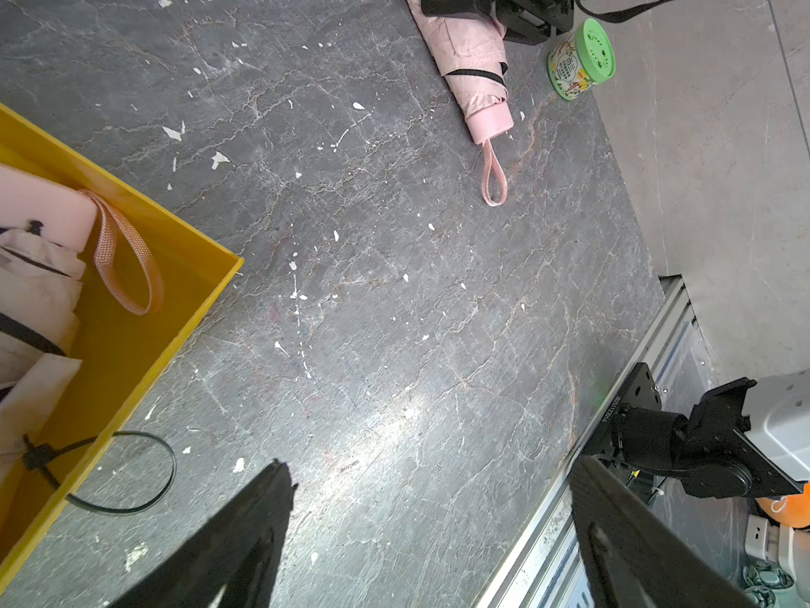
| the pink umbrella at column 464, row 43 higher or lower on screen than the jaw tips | higher |
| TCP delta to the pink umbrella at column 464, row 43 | right: 3 cm; up: 13 cm; forward: 29 cm |
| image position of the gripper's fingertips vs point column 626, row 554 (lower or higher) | higher |
